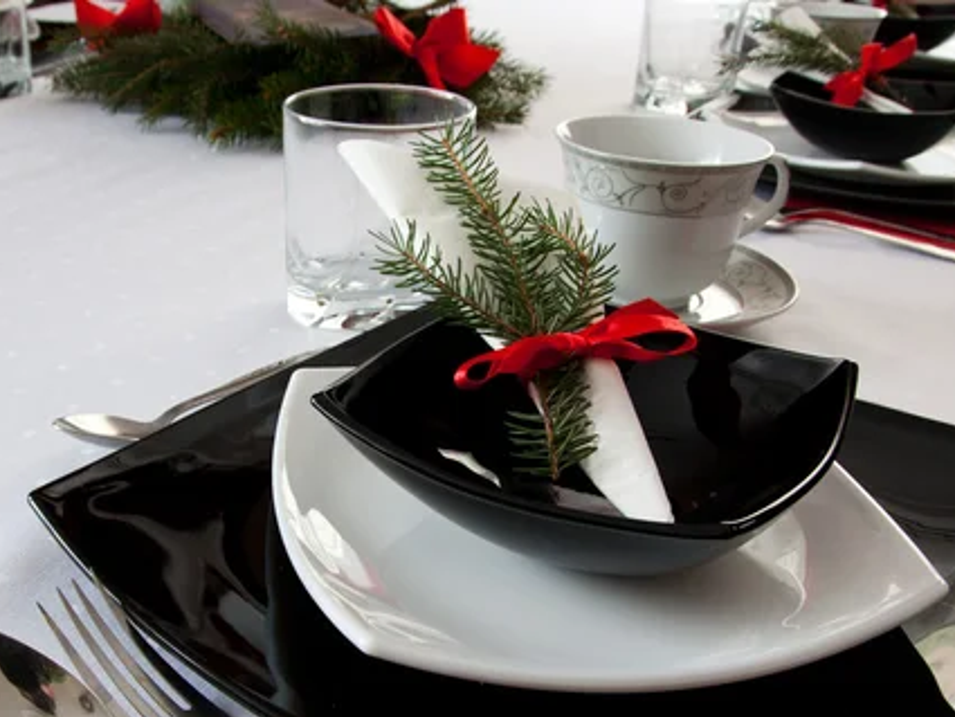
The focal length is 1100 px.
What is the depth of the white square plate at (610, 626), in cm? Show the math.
Opposite edges: (270, 453), (949, 589)
Real size ≈ 20.2 cm
Size in pixels = √((949 - 270)² + (589 - 453)²) = 692 px
Distance from the camera = focal length · real size / size in pixels = 1100 · 20.2 / 692 = 32.1 cm
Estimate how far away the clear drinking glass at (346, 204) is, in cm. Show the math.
Opposite edges: (363, 84), (363, 329)
Real size ≈ 13.1 cm
Size in pixels = 329 - 84 = 245 px
Distance from the camera = focal length · real size / size in pixels = 1100 · 13.1 / 245 = 58.8 cm
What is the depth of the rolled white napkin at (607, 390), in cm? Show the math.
Opposite edges: (372, 139), (672, 523)
Real size ≈ 16.6 cm
Size in pixels = √((672 - 372)² + (523 - 139)²) = 487 px
Distance from the camera = focal length · real size / size in pixels = 1100 · 16.6 / 487 = 37.5 cm
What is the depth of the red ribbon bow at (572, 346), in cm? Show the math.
Opposite edges: (453, 374), (689, 326)
Real size ≈ 8.3 cm
Size in pixels = √((689 - 453)² + (374 - 326)²) = 241 px
Distance from the camera = focal length · real size / size in pixels = 1100 · 8.3 / 241 = 37.9 cm
